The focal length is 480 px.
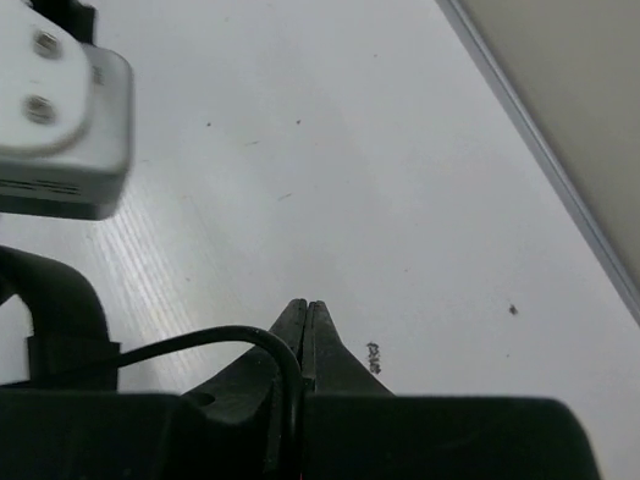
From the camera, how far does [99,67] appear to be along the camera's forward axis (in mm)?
120

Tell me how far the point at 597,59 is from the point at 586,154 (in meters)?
0.110

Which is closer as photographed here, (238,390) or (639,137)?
(238,390)

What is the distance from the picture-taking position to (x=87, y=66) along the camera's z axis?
116 millimetres

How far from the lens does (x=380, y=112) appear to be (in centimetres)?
53.9

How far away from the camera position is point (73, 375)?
0.158 m

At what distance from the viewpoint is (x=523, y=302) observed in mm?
506

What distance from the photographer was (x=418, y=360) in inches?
17.68

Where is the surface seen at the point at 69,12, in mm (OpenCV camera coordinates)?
(-65, -58, 124)

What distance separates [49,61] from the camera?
11.1cm

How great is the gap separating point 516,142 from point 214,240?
1.263 feet

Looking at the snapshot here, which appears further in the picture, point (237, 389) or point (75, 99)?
point (75, 99)

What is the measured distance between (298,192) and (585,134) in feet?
1.195

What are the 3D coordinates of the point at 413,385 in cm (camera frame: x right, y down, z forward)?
(8.6, 13.5, 44.0)

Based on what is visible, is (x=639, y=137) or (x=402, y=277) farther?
(x=639, y=137)

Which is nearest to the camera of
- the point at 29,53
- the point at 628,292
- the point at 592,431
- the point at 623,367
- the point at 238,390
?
the point at 238,390

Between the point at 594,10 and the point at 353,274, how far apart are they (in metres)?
0.392

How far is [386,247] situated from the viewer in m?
0.482

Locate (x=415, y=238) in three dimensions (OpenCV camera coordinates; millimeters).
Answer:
(99, -1, 495)

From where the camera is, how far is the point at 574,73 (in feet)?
1.835

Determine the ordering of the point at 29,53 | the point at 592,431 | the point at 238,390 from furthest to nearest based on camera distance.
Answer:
1. the point at 592,431
2. the point at 29,53
3. the point at 238,390

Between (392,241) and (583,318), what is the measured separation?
23.6 cm

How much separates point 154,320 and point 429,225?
0.287 metres
